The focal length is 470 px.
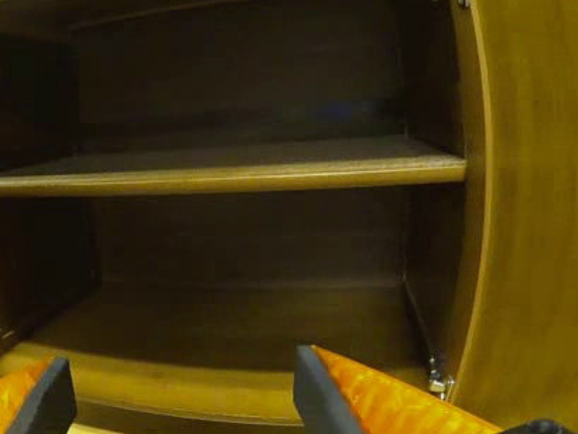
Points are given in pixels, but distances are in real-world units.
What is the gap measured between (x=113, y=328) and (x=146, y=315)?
21 mm

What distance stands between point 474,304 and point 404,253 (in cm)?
14.0

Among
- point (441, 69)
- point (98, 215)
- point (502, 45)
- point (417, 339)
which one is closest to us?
point (502, 45)

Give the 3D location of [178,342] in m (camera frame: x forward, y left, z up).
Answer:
(0.201, 0.049, -0.068)

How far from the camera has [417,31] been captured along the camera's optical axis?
0.159 meters

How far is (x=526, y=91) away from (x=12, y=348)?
227 mm

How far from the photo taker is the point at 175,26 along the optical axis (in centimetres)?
23.0

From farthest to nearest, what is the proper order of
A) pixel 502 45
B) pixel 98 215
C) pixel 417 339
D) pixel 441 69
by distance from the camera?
1. pixel 98 215
2. pixel 417 339
3. pixel 441 69
4. pixel 502 45

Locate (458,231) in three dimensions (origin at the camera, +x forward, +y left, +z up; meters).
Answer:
(0.137, -0.054, -0.006)

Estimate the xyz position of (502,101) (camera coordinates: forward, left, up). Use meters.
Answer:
(0.091, -0.049, 0.027)

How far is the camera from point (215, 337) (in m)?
0.208

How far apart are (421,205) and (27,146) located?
195mm

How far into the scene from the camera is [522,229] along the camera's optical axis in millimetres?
90

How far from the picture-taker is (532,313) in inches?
3.37

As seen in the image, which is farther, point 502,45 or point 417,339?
point 417,339

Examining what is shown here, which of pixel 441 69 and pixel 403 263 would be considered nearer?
pixel 441 69

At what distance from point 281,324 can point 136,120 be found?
0.503 feet

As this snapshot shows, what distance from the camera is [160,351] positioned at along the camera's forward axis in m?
0.193

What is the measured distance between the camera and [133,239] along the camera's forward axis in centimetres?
26.7

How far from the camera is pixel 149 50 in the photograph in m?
0.235

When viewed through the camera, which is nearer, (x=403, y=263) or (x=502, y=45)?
(x=502, y=45)

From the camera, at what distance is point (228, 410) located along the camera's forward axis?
0.495 feet

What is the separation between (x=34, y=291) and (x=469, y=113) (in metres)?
0.212
